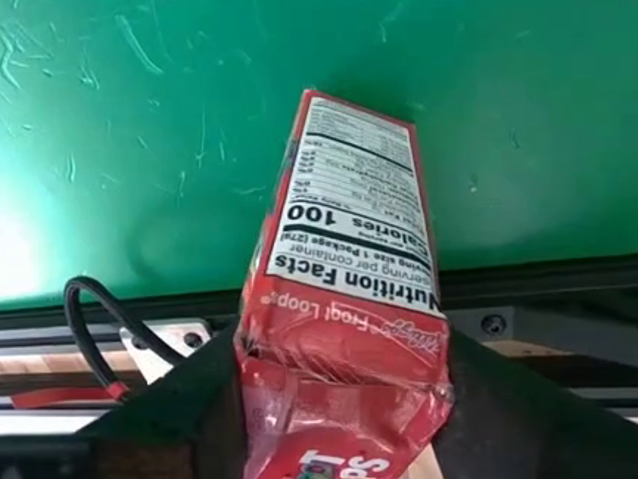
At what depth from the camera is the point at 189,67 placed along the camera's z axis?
17.7 cm

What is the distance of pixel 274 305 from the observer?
78 mm

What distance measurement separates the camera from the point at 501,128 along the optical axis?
6.89 inches

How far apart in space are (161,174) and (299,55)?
0.078m

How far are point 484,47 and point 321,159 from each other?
0.276 feet

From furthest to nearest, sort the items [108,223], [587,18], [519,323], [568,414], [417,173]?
[108,223]
[519,323]
[587,18]
[417,173]
[568,414]

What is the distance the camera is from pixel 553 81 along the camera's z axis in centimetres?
16.5

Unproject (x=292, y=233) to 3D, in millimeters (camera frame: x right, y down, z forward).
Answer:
(-5, -1, 91)

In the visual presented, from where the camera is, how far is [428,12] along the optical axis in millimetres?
158

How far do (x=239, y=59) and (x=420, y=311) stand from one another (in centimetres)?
12.6

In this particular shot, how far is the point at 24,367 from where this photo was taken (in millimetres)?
261

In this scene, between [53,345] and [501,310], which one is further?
[53,345]

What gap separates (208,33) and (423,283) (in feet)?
0.417

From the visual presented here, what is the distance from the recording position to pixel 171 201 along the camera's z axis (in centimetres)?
20.7

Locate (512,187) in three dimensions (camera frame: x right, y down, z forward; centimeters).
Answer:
(7.3, -1.9, 18.6)

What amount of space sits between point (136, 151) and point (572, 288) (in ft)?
0.590

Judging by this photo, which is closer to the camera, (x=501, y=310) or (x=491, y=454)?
(x=491, y=454)

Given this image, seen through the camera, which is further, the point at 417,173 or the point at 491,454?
the point at 417,173

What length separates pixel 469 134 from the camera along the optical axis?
17.7 centimetres

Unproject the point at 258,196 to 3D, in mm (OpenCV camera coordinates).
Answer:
(-26, -18, 200)

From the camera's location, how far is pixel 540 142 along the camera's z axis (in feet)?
0.576

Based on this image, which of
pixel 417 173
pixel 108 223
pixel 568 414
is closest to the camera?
pixel 568 414

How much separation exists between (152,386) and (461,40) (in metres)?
0.146
